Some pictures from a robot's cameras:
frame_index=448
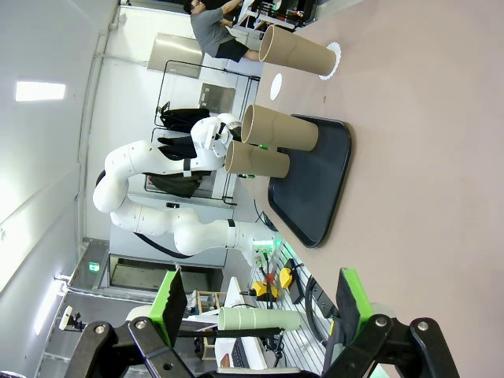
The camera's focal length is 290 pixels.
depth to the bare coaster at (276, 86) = 92 centimetres
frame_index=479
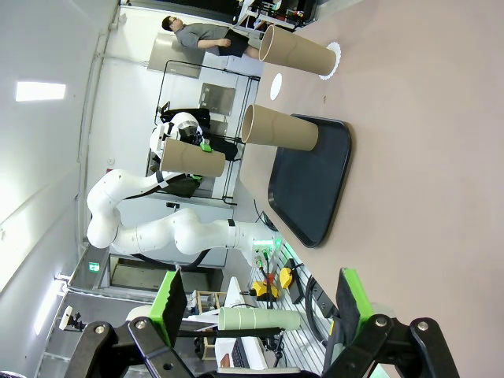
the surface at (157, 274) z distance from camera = 545 centimetres
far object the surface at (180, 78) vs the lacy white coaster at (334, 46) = The surface at (180, 78)
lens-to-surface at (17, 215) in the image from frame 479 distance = 194 centimetres
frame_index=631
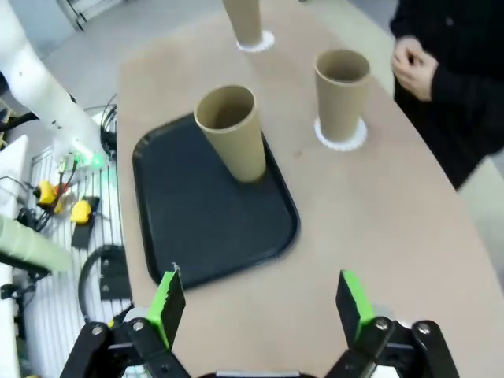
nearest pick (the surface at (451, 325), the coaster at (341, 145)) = The surface at (451, 325)
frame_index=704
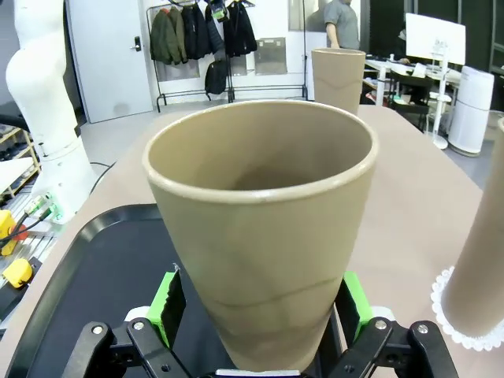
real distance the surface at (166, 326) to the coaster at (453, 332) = 22 centimetres
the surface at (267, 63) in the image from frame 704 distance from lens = 352 centimetres
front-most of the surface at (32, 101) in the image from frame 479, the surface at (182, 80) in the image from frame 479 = The surface at (32, 101) in the image from frame 479
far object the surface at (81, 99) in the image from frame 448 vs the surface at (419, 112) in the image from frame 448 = The surface at (81, 99) in the image from frame 448
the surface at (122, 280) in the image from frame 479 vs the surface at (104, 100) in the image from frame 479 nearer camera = The surface at (104, 100) in the image from frame 479
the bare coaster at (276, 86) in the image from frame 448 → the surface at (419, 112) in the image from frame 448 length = 66 centimetres
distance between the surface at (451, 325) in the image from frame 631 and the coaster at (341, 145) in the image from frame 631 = 36 centimetres
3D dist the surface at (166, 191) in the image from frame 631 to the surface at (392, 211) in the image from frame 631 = 40 centimetres
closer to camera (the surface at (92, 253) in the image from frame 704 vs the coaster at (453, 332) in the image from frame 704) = The coaster at (453, 332) in the image from frame 704
